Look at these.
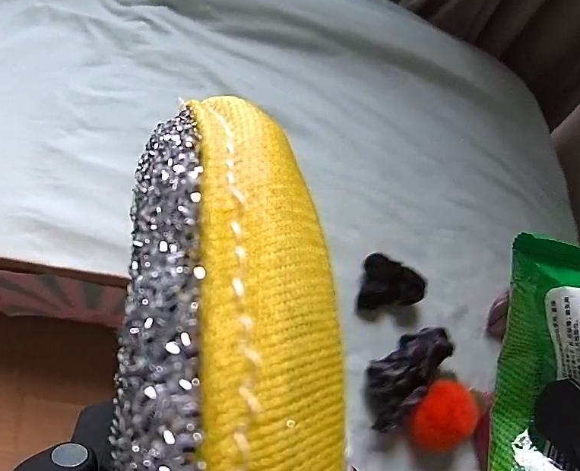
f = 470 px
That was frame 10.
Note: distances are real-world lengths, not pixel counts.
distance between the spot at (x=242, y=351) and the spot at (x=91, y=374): 35.3 centimeters
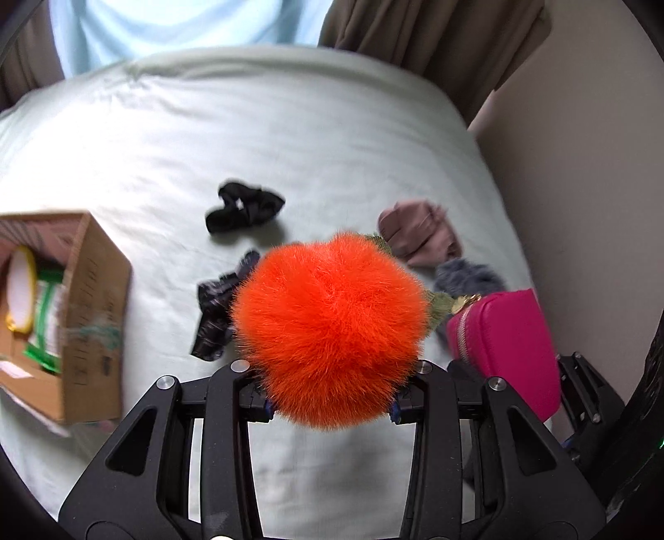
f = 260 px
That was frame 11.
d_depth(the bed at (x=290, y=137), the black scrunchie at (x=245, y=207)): 8.5 centimeters
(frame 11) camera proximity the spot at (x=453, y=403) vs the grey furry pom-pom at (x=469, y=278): The spot at (x=453, y=403)
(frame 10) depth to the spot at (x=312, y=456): 5.9 centimeters
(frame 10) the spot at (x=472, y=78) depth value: 76.1 centimeters
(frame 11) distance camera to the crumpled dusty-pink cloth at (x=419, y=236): 27.0 centimeters
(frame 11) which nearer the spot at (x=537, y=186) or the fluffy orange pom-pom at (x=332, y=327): The fluffy orange pom-pom at (x=332, y=327)
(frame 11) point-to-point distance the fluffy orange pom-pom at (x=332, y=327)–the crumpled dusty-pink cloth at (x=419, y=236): 22.7 centimeters
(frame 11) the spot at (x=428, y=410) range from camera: 6.0 centimeters
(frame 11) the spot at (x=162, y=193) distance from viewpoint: 24.0 centimeters
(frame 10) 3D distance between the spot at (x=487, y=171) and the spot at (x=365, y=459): 47.6 centimeters
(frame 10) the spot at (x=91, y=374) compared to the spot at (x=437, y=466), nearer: The spot at (x=91, y=374)
